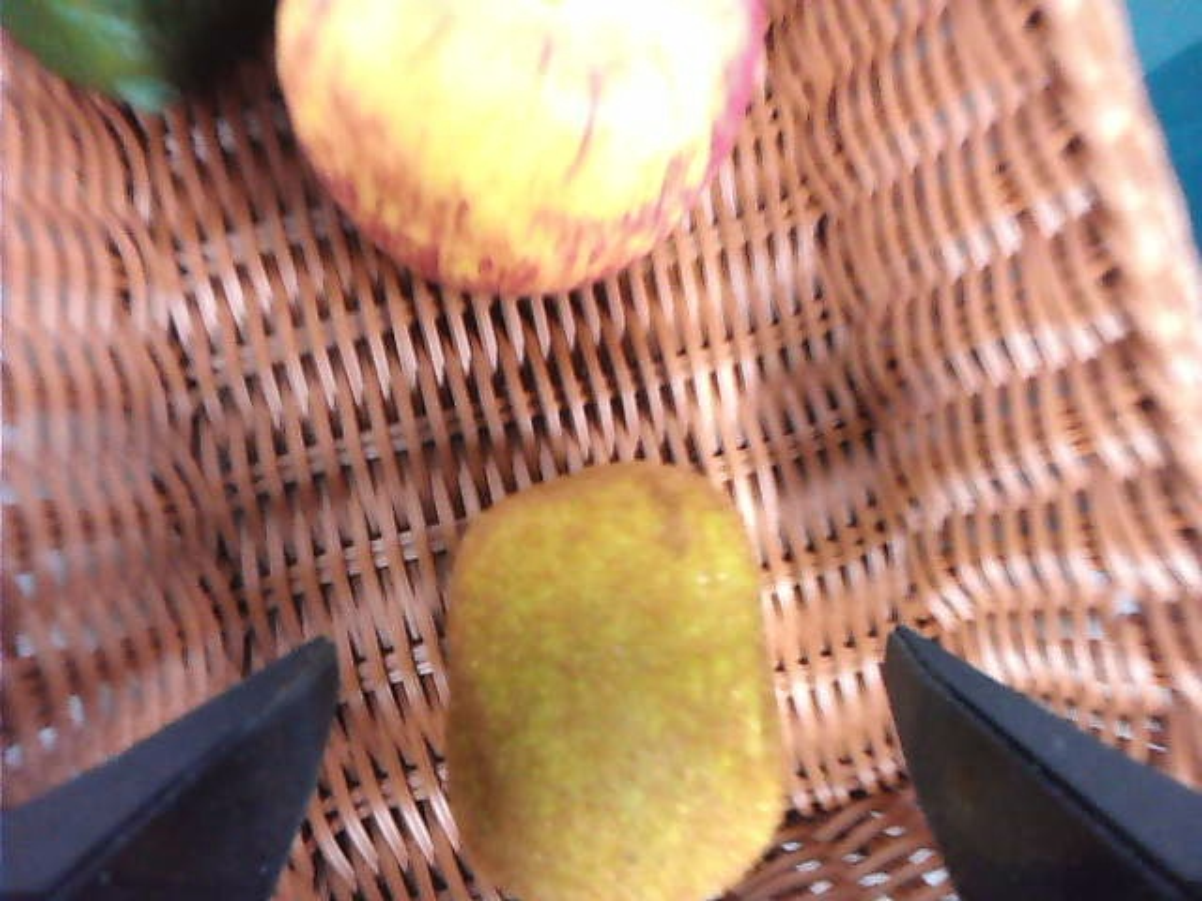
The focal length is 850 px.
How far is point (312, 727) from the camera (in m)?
0.114
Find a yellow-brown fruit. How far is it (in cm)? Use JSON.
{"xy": [613, 686], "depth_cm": 11.7}
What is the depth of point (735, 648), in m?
0.122
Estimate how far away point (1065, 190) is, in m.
0.133
